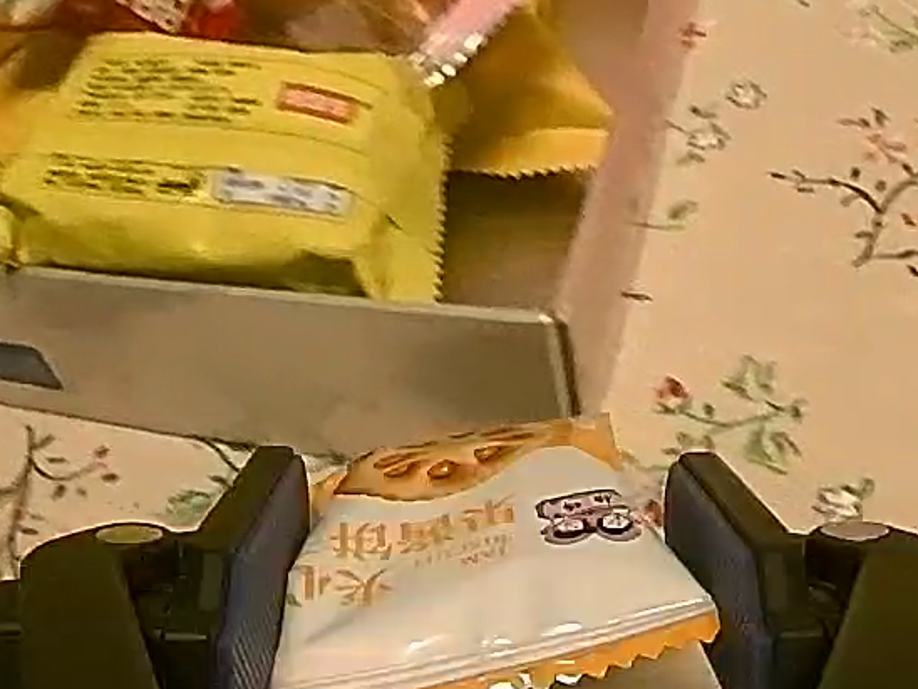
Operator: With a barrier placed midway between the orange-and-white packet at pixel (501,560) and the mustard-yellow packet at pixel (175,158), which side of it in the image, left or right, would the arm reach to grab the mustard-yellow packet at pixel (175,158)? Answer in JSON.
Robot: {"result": "left"}
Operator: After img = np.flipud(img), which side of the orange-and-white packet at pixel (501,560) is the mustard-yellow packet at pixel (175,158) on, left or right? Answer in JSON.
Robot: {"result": "left"}
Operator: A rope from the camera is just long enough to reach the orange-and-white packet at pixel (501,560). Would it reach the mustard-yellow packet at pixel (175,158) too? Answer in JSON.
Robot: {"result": "no"}
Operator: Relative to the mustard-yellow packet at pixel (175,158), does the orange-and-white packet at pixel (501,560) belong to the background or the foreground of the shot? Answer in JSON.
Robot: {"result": "the foreground"}
